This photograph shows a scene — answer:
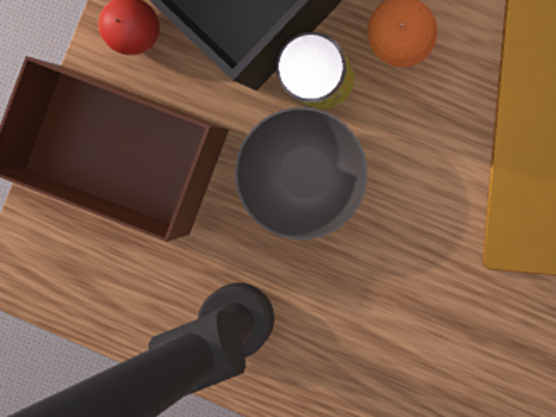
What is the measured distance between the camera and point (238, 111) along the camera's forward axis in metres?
0.915

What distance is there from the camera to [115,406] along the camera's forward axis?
51.7 centimetres

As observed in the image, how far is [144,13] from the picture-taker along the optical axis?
0.876 meters

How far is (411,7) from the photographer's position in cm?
80.5

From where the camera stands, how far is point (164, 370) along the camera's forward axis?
0.610 m

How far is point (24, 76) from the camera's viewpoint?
2.865 feet

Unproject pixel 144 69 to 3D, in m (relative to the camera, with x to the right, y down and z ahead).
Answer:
(-0.157, -0.167, 0.932)

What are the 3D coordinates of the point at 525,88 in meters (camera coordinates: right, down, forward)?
(0.285, -0.138, 0.841)

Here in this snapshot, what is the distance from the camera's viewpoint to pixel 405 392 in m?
0.900

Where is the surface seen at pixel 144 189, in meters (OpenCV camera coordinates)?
(-0.156, -0.023, 0.937)

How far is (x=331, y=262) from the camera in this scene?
2.974 feet

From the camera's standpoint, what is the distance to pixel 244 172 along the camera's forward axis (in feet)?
2.903
